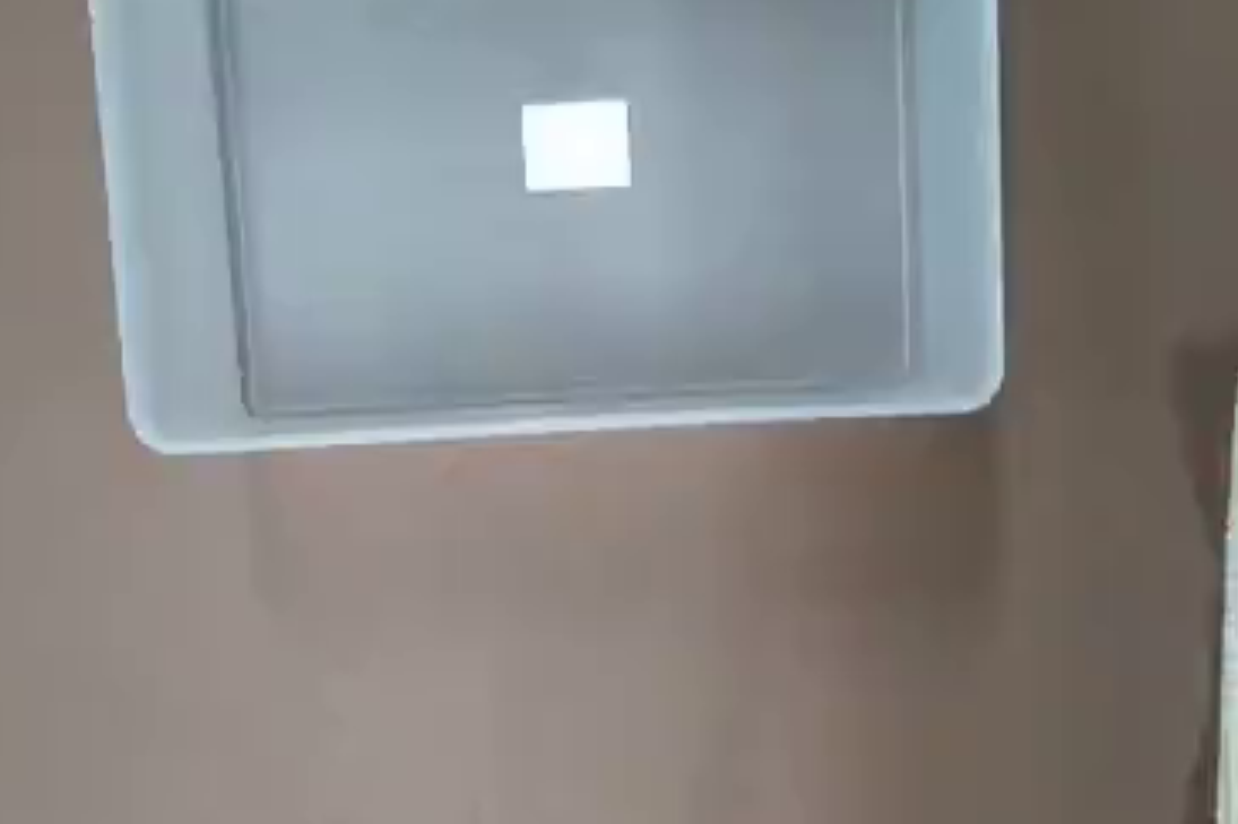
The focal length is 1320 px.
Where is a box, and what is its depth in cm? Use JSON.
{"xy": [537, 150], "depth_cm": 57.0}
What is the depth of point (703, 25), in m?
0.562
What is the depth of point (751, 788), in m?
0.604
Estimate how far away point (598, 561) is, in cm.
59.1
